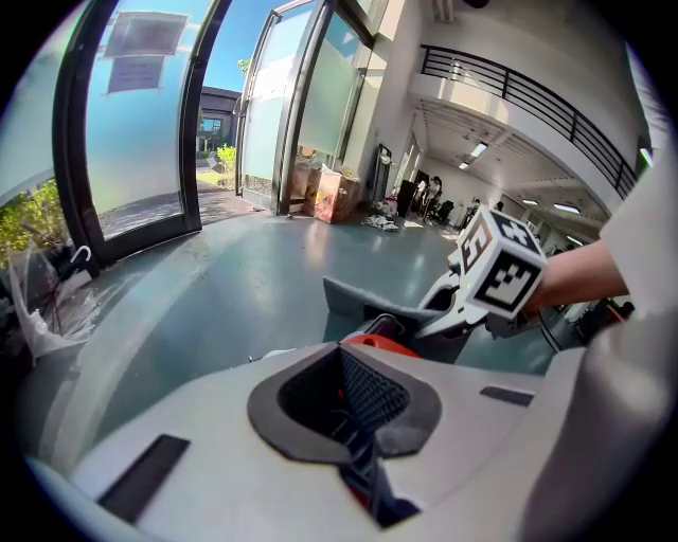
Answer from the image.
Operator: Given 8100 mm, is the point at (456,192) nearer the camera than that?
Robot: yes
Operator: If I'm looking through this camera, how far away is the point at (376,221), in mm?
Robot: around 1994 mm
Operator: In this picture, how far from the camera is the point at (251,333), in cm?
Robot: around 52.4 cm
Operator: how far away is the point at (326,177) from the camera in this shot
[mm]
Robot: around 1440 mm
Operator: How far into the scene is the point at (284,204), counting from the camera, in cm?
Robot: around 150.7 cm
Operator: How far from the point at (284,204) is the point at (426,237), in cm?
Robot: around 211.1 cm
